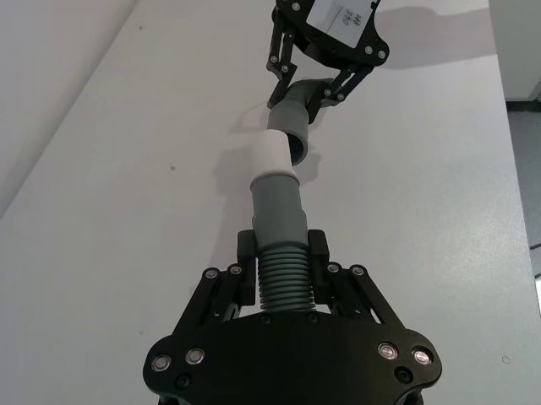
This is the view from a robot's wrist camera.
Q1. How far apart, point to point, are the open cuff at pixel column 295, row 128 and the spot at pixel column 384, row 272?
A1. 13.3 cm

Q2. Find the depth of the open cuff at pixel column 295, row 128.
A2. 22.0 cm

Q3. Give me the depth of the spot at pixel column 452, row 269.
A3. 26.2 cm

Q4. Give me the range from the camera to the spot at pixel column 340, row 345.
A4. 10.5 cm

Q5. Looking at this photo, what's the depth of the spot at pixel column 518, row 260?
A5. 26.4 cm

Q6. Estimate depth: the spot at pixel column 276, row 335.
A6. 10.9 cm

